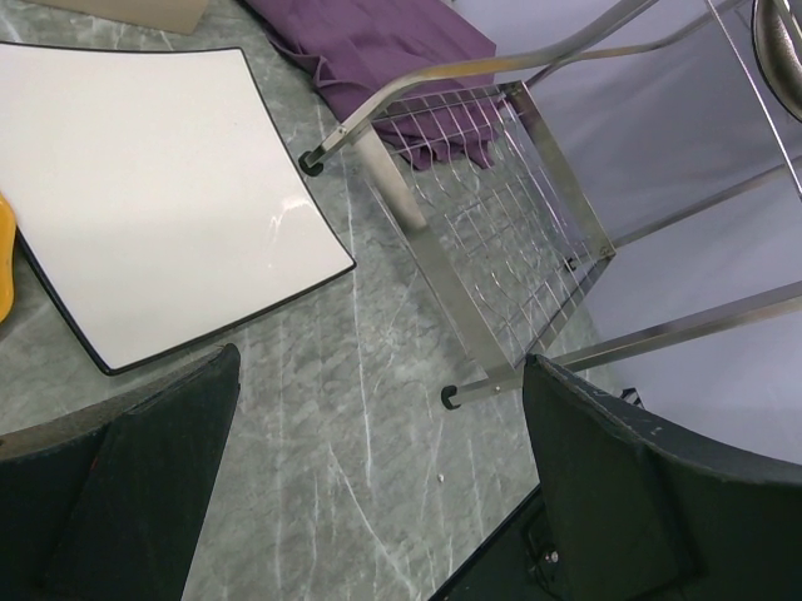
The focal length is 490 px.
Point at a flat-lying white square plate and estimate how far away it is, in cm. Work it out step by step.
Position in the image: (171, 222)
Edges: (86, 50), (225, 327)
Span in pixels = √((225 - 86)² + (327 - 50)²) = 310 px
True span ≈ 21.1 cm
Depth = focal length × true span / span in pixels = 490 × 21.1 / 310 = 33.4 cm
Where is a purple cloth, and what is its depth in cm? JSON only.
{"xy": [355, 44], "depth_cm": 51.1}
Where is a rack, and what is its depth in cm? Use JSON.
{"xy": [499, 228], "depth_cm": 65.0}
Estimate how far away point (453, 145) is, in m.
0.607
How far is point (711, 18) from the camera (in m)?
0.599
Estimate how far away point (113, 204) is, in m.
0.310
